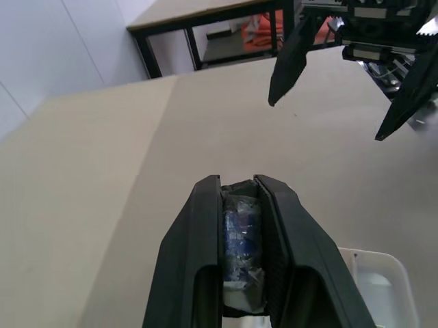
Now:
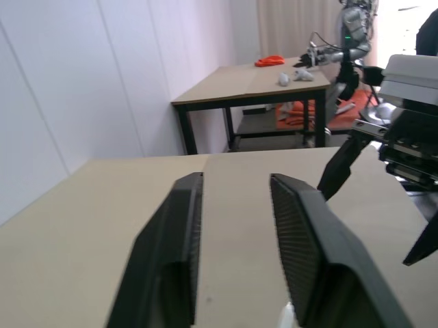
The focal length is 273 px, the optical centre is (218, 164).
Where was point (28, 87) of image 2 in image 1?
out of view
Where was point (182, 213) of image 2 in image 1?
on the gripper
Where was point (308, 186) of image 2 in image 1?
on the gripper
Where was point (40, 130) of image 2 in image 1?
out of view
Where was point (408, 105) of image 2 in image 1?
out of view
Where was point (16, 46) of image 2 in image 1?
out of view
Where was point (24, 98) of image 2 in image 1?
out of view
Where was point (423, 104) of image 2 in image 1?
out of view
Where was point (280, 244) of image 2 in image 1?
on the gripper
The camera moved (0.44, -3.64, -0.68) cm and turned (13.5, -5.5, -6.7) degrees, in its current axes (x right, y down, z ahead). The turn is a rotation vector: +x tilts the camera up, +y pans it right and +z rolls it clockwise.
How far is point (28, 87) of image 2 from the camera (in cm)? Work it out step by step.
Match in image 1: out of view, so can't triangulate
Depth by eye ≈ 64.2 cm
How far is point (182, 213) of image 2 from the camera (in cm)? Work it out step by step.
Match in image 1: it moves with the camera, so can't triangulate
Depth by eye ≈ 6.9 cm
